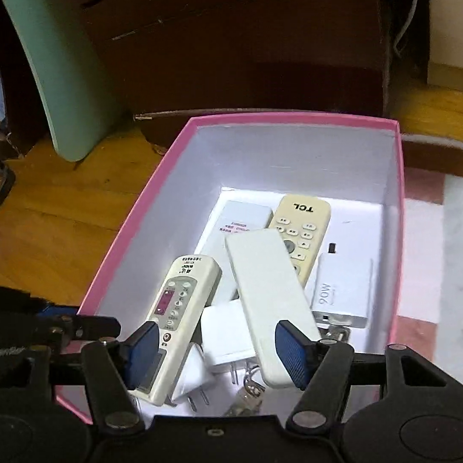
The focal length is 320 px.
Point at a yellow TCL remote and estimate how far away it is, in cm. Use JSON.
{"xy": [301, 218], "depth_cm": 30.7}
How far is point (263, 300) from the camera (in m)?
0.25
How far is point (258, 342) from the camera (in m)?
0.23
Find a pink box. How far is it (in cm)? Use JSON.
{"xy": [347, 160], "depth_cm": 27.3}
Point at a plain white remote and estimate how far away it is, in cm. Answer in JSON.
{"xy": [238, 216], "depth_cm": 33.4}
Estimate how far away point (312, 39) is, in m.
0.23
